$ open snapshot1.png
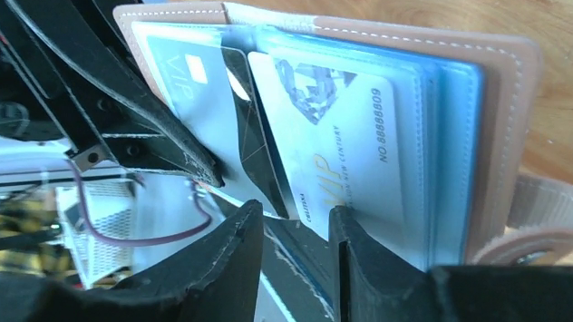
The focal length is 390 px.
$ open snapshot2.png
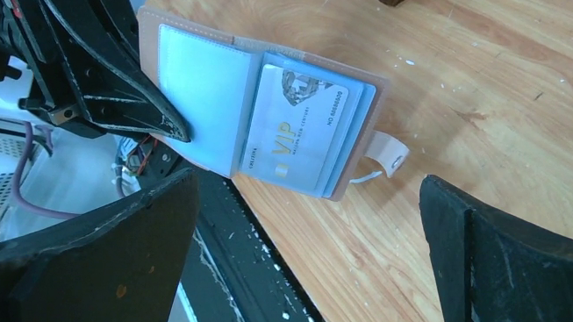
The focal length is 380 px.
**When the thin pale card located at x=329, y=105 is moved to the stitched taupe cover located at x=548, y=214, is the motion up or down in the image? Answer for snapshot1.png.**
down

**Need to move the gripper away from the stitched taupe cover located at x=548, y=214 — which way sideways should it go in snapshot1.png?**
left

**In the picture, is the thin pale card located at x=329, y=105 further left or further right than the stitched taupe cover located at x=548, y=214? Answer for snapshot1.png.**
left

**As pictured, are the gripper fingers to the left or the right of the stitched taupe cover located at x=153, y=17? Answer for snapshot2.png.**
right

